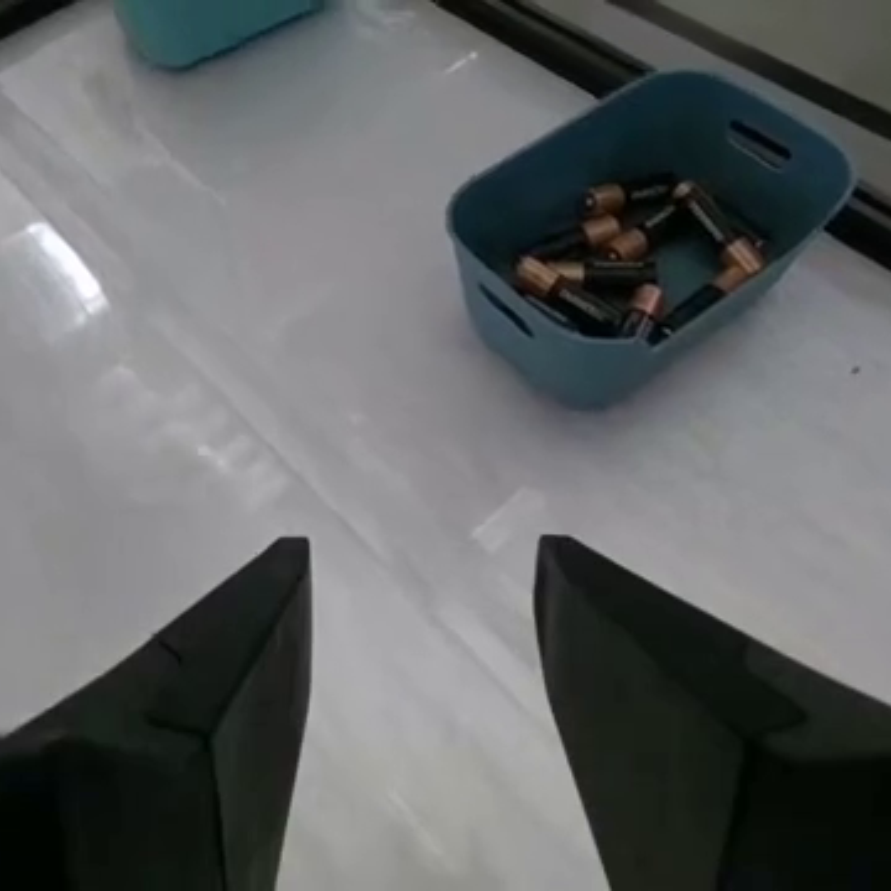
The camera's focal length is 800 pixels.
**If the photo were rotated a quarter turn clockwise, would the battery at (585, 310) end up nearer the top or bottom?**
bottom

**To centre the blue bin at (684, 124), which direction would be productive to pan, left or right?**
right

